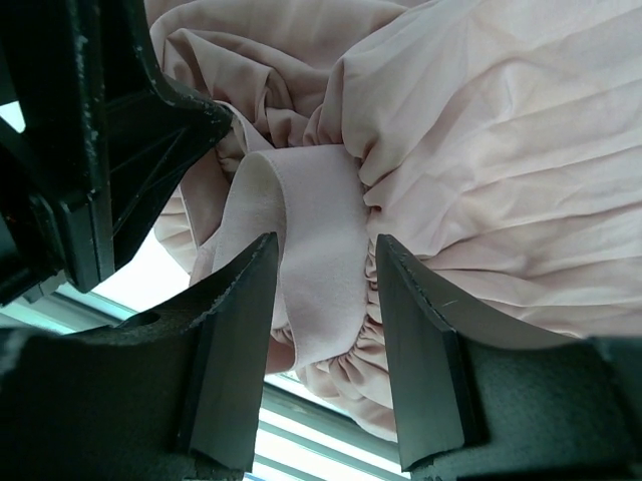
Question: which of the surface at (300, 274) and the surface at (123, 284) does the camera see from farther away
(1) the surface at (123, 284)
(2) the surface at (300, 274)
Answer: (1)

Question: Compute the norm of the vector from the surface at (600, 126) to the pink garment at (482, 150).
(1) 3.0 cm
(2) 0.9 cm
(3) 1.6 cm
(4) 5.5 cm
Answer: (4)

Question: Pick the farther one: the surface at (522, 337) or the pink garment at (482, 150).
(1) the surface at (522, 337)
(2) the pink garment at (482, 150)
Answer: (2)

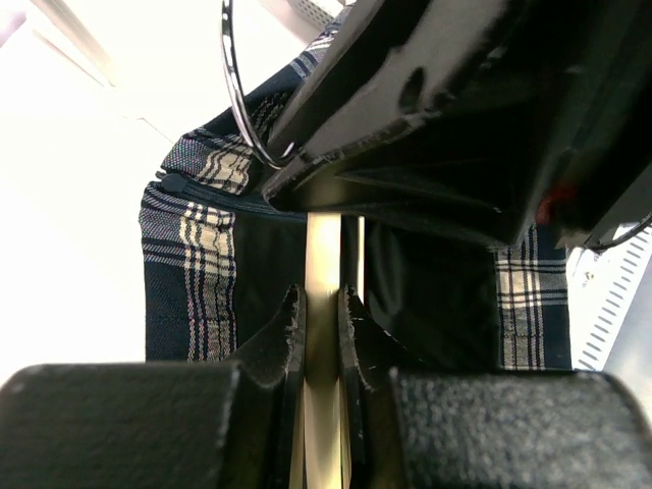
Question: which of the surface at (590, 280) and the surface at (314, 371) does the camera see from farther away
(1) the surface at (314, 371)
(2) the surface at (590, 280)
Answer: (2)

Question: Compute the norm of the vector from the surface at (590, 280) to the surface at (314, 371).
(1) 77.8 cm
(2) 45.4 cm
Answer: (2)

Question: Pick the farther one: the surface at (179, 28) or the surface at (588, 401).
(1) the surface at (588, 401)
(2) the surface at (179, 28)
Answer: (2)

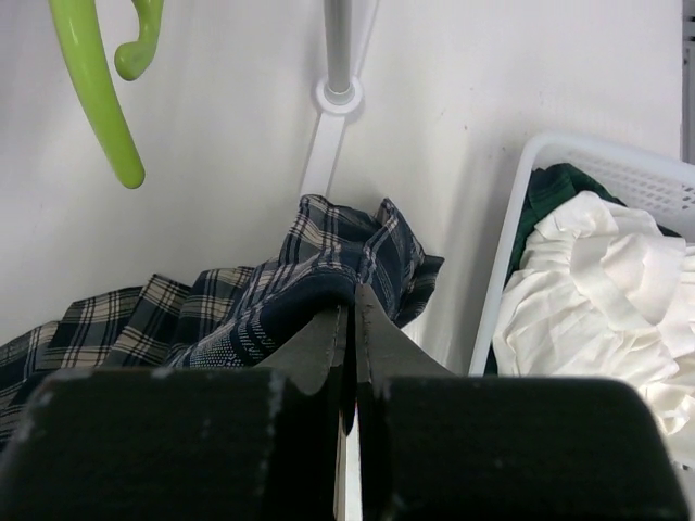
Question: Compute the norm of the vector from the surface at (22, 62) to the surface at (666, 114).
(1) 65.3 cm
(2) 139.0 cm
(3) 296.2 cm
Answer: (1)

